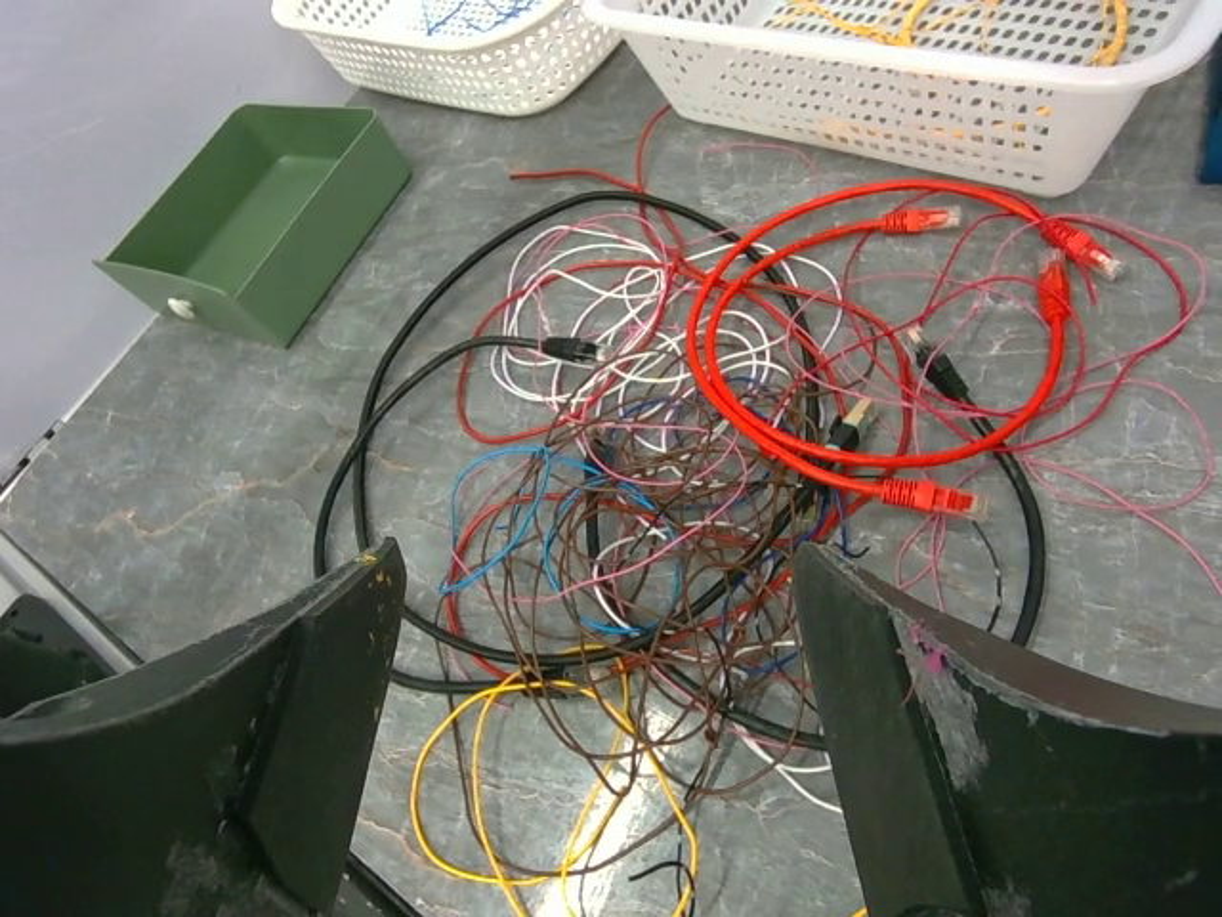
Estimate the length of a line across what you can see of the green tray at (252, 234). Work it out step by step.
Real size ≈ 22.3 cm
Edges: (179, 317), (369, 110)
Apparent size = √((369 - 179)² + (317 - 110)²) = 281 px
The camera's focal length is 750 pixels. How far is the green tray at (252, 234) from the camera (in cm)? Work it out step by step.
Distance = focal length × real size / apparent size = 750 × 22.3 / 281 = 59.5 cm
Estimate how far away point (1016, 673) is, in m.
0.08
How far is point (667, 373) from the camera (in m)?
0.44
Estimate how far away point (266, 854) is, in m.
0.09
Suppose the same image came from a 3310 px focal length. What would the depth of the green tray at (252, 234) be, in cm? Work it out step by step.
Distance = focal length × real size / apparent size = 3310 × 22.3 / 281 = 262.7 cm
